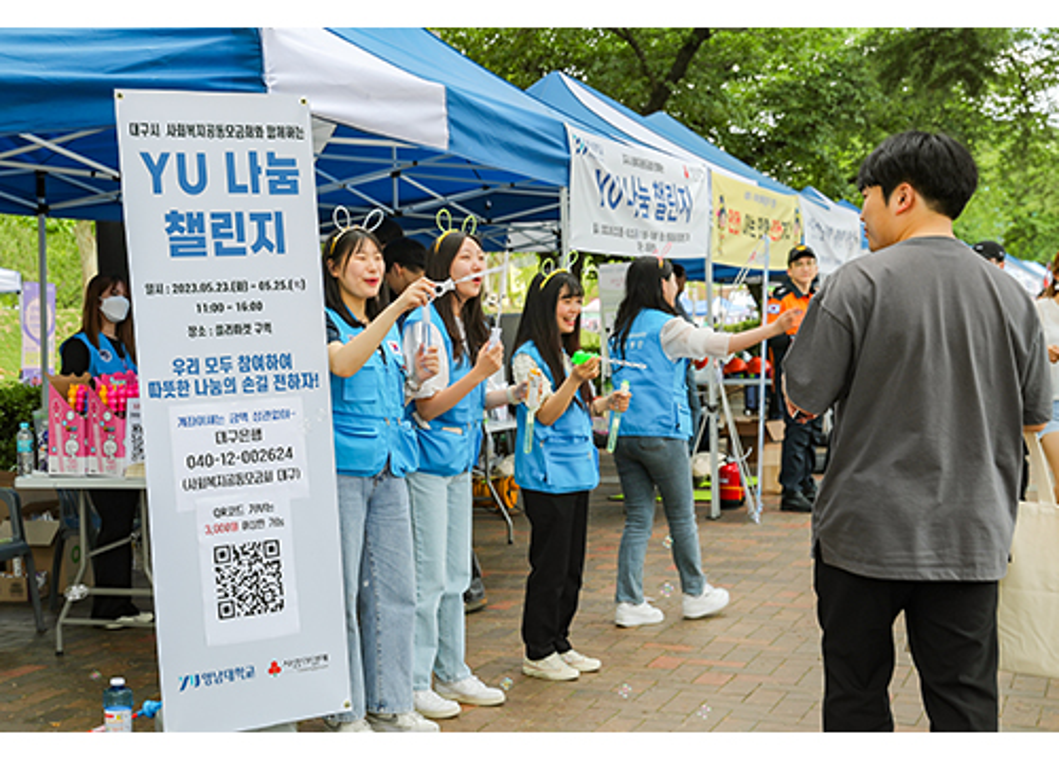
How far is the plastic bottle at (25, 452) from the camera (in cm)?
539.8
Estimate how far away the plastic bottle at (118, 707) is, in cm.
355.9
